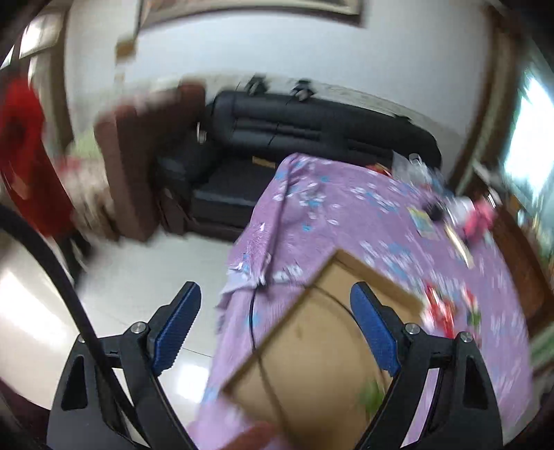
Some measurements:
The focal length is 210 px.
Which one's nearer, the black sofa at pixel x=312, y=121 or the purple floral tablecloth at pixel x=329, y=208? Looks like the purple floral tablecloth.
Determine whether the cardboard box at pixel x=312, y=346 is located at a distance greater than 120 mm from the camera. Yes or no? yes
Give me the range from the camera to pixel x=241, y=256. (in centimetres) About 37.5 cm from the camera.
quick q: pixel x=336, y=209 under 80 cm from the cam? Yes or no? yes
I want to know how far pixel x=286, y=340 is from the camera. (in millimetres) Its depth is about 280 mm.
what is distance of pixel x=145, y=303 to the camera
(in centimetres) Depth: 99.7 cm.
